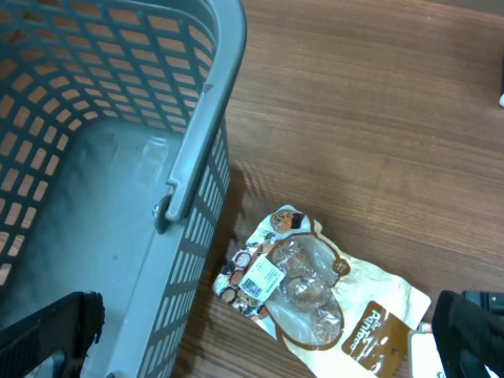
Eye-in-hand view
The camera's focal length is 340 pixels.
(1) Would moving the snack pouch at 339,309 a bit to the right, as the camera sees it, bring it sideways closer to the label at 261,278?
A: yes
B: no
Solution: B
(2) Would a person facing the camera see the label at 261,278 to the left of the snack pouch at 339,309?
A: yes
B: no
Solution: B
